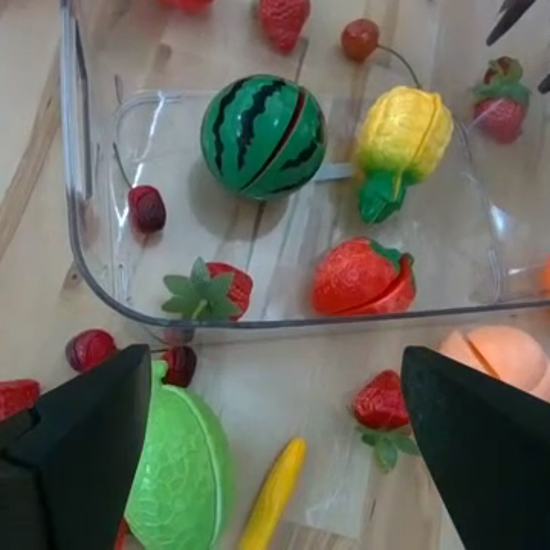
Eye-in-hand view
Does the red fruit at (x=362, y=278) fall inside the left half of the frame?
no
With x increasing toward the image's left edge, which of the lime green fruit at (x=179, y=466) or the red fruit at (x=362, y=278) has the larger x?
the lime green fruit
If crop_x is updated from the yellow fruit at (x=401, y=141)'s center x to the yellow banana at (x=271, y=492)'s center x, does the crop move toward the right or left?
left
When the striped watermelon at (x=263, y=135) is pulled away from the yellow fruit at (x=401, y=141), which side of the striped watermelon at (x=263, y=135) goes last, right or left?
right
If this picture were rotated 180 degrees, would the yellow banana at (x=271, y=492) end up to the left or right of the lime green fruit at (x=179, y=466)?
left
